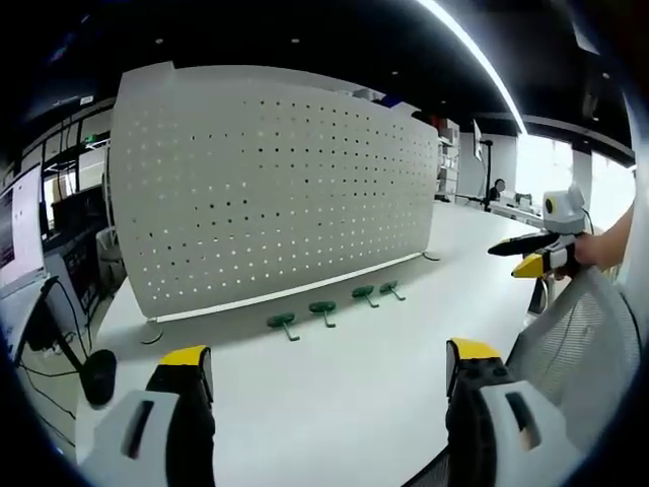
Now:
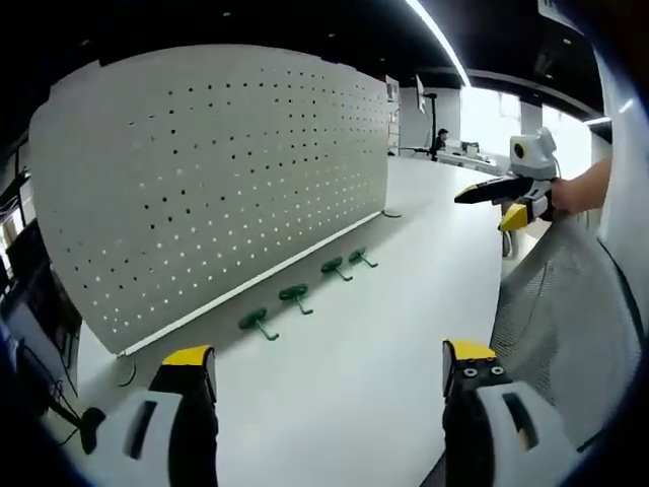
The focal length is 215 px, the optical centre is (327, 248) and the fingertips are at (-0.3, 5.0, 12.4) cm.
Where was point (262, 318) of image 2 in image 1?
[289, 322]
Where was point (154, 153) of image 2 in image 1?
[223, 164]
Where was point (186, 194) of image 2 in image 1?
[246, 203]
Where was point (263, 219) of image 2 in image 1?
[309, 240]
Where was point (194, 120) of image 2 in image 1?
[259, 144]
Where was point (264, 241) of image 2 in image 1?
[307, 259]
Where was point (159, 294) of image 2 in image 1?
[205, 280]
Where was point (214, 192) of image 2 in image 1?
[269, 207]
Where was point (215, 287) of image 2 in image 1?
[255, 288]
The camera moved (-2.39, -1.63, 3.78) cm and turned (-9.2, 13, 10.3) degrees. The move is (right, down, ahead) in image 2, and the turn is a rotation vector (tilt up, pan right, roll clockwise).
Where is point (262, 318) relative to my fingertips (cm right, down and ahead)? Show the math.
Same point in image 1: (289, 322)
Lens distortion: small
Without the rotation = (289, 322) rotated by (9.2, -13, -10.3) degrees = (250, 298)
Parallax in y = 298 − 318 = -20 px
Pixels from centre = 298 − 248 = 50 px
Depth = (focal length × move down − pixels from centre × move ahead) ÷ parallax = (215 × (-1.63) − 50 × 3.78) ÷ (-20) = (-350.45 − 189) ÷ (-20) = -539.45 ÷ (-20) = 27.0 cm
Right of the camera ≈ -8.7 cm
Down from the camera ≈ 9.5 cm
From the fingertips = (right, down, depth) − fingertips = (-8.7, 9.5, 27.0) − (-0.3, 5.0, 12.4) = (-8.4, 4.5, 14.6) cm
Between the fingers? no
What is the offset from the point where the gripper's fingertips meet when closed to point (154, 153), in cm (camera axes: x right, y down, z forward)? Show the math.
Same point in image 1: (223, 164)
Lens distortion: too large to triangulate
Estimated depth ≈ 16.8 cm
Right of the camera ≈ -19.8 cm
Down from the camera ≈ -10.8 cm
From the fingertips = (right, down, depth) − fingertips = (-19.8, -10.8, 16.8) − (-0.3, 5.0, 12.4) = (-19.5, -15.8, 4.4) cm
Between the fingers? no
